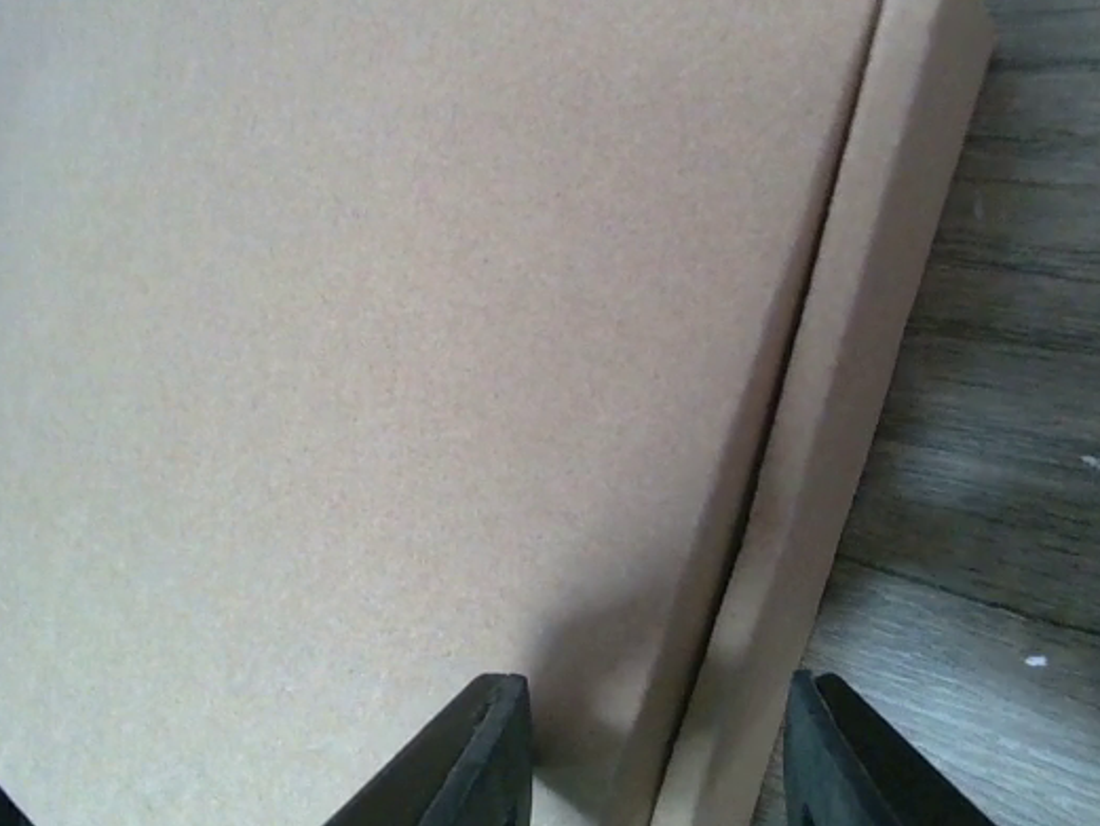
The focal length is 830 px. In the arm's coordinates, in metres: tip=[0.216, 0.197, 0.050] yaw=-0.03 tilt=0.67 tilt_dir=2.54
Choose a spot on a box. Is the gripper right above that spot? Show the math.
Box: pixel (397, 341)
Going straight down, the gripper lands at: (657, 722)
Gap right in the picture ≈ -0.038 m
Gap up in the picture ≈ 0.044 m
Picture right, in the arm's axes = (cos(yaw), sin(yaw)) = (cos(-0.03), sin(-0.03)) = (1.000, -0.030)
Picture up, in the arm's axes = (-sin(yaw), cos(yaw)) = (0.030, 1.000)
Move = gap right × picture right + gap up × picture up = -0.038 × (1.000, -0.030) + 0.044 × (0.030, 1.000) = (-0.037, 0.045) m
Target = tip + move = (0.216, 0.197) + (-0.037, 0.045) = (0.179, 0.242) m
Distance to move = √((-0.037)² + 0.045²) = 0.058 m
Lined up (within 0.02 m)? 0.058 ≥ 0.02, so no
